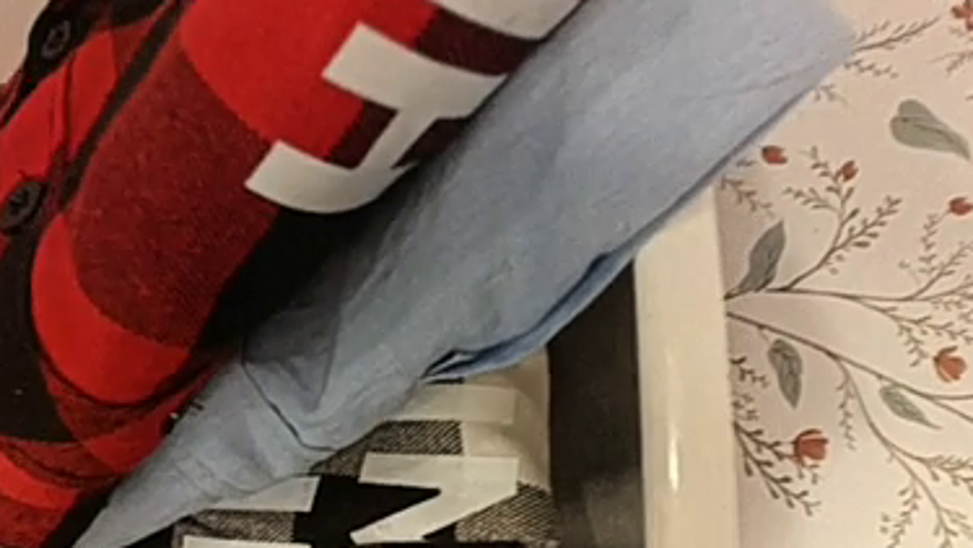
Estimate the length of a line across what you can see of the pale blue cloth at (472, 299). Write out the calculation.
Actual size ≈ 3.4 cm
Endpoints: (378, 208), (527, 352)
Size in the image = √((527 - 378)² + (352 - 208)²) = 207 px
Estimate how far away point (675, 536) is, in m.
0.114
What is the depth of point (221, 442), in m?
0.167
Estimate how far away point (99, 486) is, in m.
0.142
